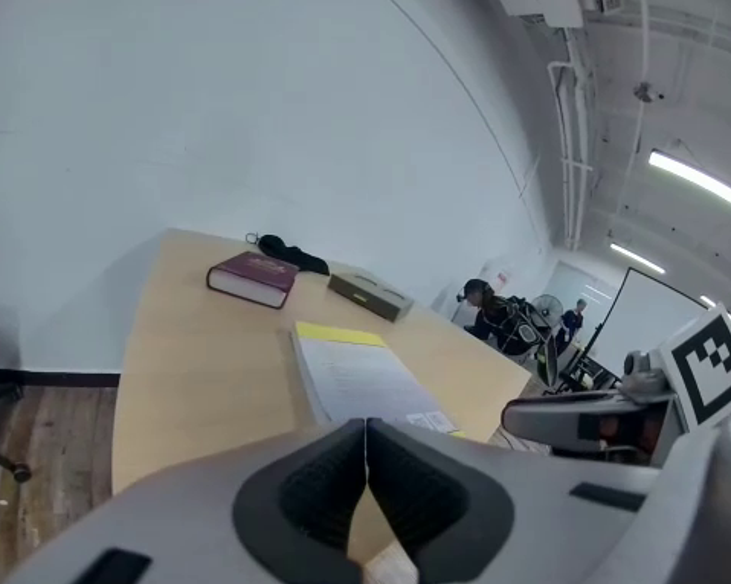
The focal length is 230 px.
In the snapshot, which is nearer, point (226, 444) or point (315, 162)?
point (226, 444)

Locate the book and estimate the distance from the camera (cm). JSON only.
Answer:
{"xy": [356, 371], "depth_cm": 31.4}

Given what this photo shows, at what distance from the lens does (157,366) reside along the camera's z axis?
188mm

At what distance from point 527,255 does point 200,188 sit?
427.4cm

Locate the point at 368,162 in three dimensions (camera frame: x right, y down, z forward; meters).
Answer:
(0.017, -0.642, 1.066)

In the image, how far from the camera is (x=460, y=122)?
1.309m

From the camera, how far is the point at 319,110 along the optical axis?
814 millimetres

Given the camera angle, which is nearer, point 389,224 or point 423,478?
point 423,478

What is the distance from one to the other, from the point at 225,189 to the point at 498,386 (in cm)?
107.0

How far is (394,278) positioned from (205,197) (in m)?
1.200

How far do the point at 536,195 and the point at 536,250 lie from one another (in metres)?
1.359

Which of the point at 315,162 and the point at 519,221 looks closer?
the point at 315,162

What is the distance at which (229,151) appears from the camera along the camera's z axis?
27.24 inches

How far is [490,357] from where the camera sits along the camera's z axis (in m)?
0.688

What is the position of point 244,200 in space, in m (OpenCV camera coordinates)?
(-0.463, -0.361, 0.807)

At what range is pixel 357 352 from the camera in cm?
36.7

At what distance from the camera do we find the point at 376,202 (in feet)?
3.956

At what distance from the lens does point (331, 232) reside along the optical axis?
1124mm
